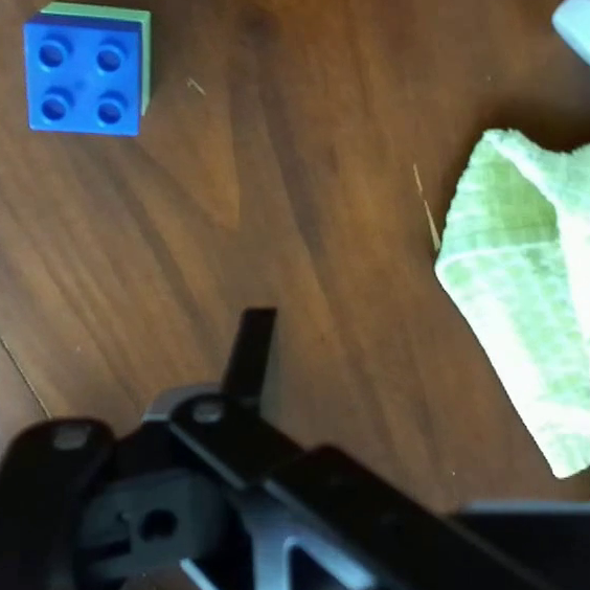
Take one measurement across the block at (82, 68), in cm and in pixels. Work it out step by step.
Physical size ≈ 3.6 cm
Edges: (25, 65), (149, 72)
Size in the image = √((149 − 25)² + (72 − 65)²) = 124 px
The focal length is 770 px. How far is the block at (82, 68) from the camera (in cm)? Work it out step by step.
Depth = focal length × physical size / size in the image = 770 × 3.6 / 124 = 22.4 cm
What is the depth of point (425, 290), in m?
0.329
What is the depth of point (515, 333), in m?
0.338
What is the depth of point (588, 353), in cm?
32.7
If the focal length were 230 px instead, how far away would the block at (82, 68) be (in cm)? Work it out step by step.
Depth = focal length × physical size / size in the image = 230 × 3.6 / 124 = 6.7 cm
